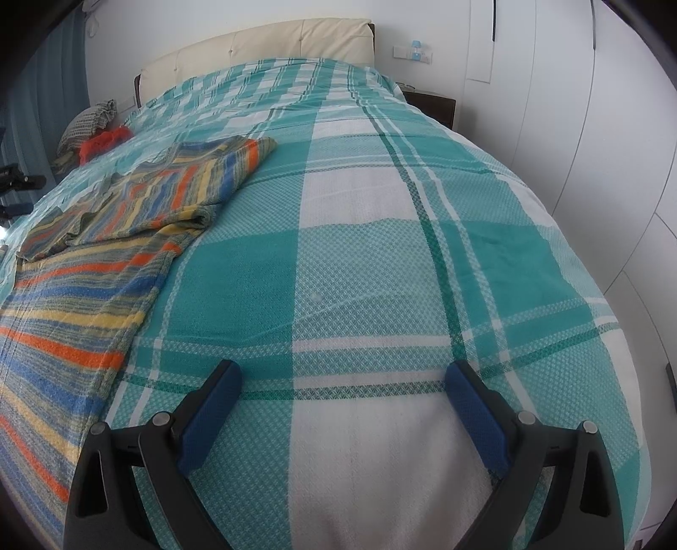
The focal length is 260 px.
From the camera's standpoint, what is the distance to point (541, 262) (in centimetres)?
12.6

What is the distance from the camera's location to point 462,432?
77 millimetres

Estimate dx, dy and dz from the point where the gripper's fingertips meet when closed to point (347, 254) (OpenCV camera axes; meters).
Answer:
(0.002, -0.055, 0.004)

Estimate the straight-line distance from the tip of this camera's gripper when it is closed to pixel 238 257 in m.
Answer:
0.082

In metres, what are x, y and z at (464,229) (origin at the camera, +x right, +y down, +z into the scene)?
(0.075, -0.037, 0.142)

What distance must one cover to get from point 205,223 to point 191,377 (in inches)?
4.49

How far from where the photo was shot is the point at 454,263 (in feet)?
0.411

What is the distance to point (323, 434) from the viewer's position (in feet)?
0.259

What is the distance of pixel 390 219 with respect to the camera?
14.9 centimetres

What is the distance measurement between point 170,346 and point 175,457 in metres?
0.069

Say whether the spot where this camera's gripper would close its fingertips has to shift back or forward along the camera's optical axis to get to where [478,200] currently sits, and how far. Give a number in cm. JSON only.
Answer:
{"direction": "forward", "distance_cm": 3.4}

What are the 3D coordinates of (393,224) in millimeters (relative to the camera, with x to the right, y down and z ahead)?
(30, -38, 147)

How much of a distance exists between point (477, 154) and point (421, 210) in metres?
0.162

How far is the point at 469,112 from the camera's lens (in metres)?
1.271

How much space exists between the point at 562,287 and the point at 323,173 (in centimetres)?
19.1

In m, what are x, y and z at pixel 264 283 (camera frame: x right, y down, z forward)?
(-0.038, -0.003, 0.125)

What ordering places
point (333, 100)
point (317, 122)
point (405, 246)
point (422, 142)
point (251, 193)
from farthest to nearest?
point (333, 100) → point (317, 122) → point (422, 142) → point (251, 193) → point (405, 246)

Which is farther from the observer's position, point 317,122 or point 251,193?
point 317,122

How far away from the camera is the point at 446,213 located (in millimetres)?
152

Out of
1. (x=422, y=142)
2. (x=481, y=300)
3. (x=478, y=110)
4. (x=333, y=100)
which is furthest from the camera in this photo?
(x=478, y=110)

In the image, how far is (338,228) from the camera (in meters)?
0.147

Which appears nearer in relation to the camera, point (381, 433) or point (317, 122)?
point (381, 433)

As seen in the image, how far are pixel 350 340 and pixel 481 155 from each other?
265 mm

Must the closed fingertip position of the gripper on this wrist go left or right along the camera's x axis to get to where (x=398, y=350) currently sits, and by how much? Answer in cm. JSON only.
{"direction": "right", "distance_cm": 2.1}

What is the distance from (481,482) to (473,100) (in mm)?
1881

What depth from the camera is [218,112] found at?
703 millimetres

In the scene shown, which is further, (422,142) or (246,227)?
(422,142)
